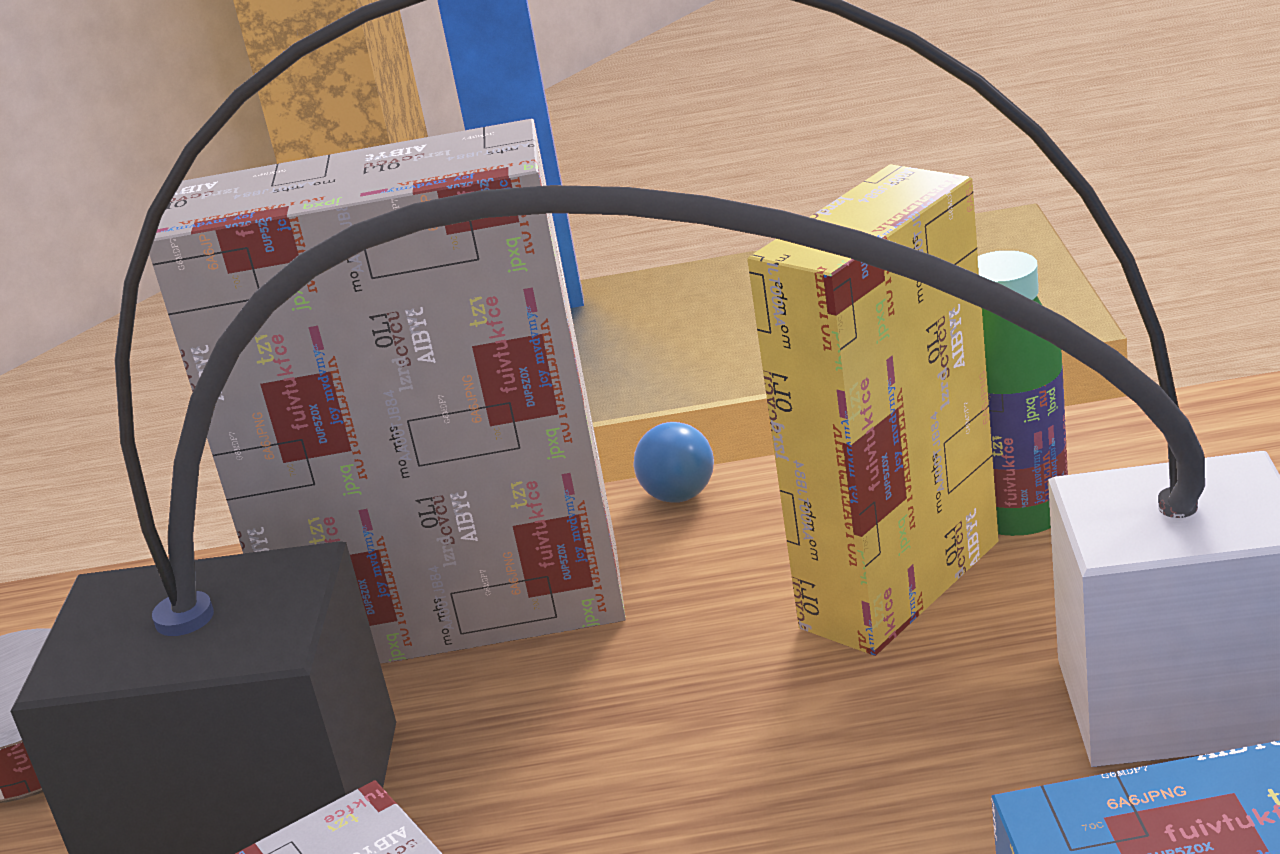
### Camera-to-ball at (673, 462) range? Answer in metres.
Roughly 0.877 m from the viewpoint.

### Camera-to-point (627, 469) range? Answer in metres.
Roughly 2.094 m from the viewpoint.

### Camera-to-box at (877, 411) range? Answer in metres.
Roughly 0.729 m from the viewpoint.

